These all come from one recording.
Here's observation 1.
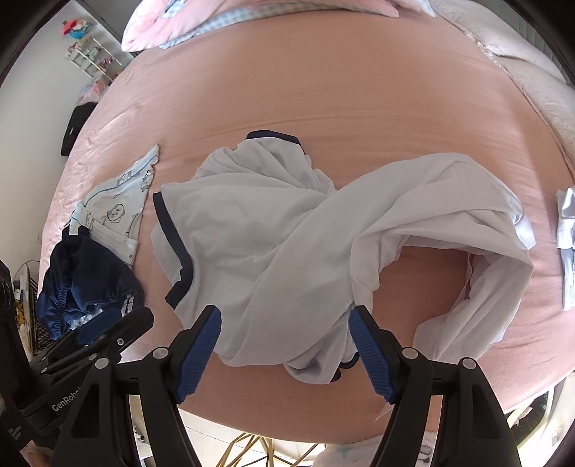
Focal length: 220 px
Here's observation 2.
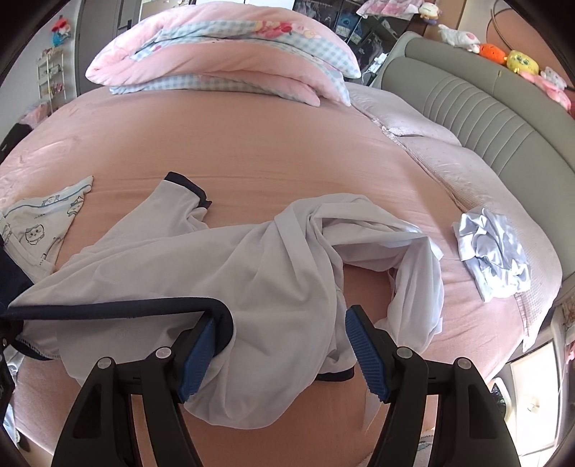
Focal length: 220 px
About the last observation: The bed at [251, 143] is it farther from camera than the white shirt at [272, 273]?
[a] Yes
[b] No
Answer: a
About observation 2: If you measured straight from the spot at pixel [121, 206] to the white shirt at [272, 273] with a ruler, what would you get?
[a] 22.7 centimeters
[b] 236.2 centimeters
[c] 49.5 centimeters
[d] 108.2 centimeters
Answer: a
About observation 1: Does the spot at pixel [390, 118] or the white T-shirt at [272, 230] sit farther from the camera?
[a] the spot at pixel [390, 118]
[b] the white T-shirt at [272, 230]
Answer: a
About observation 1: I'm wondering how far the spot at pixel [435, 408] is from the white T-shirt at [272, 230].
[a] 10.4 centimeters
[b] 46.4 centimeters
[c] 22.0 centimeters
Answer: c
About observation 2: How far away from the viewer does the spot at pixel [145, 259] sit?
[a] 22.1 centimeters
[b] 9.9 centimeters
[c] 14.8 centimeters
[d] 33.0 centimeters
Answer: c
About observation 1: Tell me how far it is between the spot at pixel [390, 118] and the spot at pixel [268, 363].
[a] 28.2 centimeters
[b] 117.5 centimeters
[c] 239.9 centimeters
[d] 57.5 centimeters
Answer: a
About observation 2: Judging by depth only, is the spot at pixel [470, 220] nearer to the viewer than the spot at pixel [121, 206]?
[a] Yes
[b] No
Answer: b
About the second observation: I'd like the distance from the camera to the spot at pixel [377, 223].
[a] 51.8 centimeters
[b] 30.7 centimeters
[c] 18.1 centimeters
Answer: c
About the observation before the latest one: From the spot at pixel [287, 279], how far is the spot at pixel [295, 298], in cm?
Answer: 1.4 centimeters
